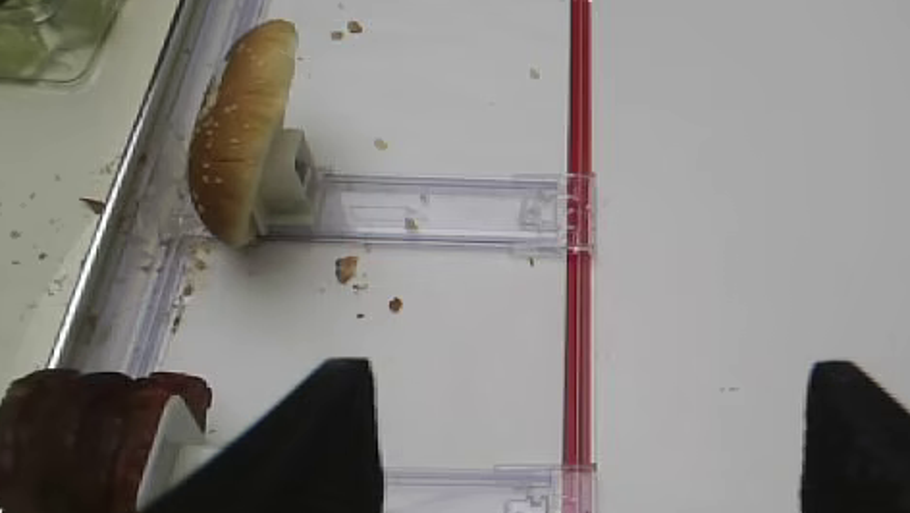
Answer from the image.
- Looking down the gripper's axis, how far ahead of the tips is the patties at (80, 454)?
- 12.8 cm.
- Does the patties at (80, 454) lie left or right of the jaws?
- Left.
